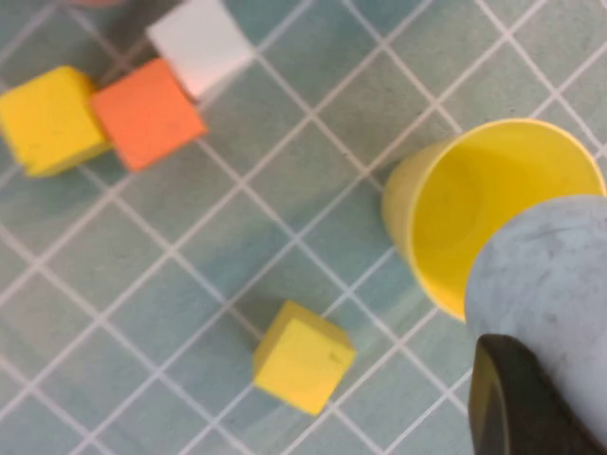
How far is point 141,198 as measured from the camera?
0.277m

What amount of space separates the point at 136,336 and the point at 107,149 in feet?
0.299

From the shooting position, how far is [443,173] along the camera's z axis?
0.285 m

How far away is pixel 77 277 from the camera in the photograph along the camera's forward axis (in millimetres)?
278

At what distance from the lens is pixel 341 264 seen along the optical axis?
0.957ft

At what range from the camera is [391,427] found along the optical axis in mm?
305

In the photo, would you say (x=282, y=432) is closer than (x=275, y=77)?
No

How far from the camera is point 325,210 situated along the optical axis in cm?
28.8

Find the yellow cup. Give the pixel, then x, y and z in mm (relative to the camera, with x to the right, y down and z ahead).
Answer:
[474,203], at (84, -15, 286)

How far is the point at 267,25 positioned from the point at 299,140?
56 millimetres

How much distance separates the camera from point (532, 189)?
24.8cm

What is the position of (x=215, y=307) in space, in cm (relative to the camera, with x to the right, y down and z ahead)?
(-4.4, 3.7, 28.7)

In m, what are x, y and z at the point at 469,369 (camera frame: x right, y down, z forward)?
(0.087, 0.072, 0.307)

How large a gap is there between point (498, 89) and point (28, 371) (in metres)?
0.269

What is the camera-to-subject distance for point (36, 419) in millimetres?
283

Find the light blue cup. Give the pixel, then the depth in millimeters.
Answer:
[550, 275], 122 millimeters

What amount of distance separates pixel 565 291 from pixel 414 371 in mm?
197

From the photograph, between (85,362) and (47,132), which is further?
(85,362)
